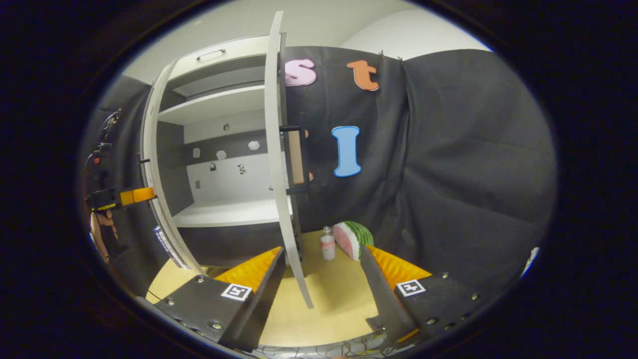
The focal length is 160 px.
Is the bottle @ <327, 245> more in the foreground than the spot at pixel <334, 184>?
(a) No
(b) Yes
b
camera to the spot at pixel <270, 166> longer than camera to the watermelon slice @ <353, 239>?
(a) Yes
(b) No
b
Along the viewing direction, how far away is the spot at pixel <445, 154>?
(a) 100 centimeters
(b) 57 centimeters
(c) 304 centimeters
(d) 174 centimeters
b
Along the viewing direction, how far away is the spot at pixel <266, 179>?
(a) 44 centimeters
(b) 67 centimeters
b
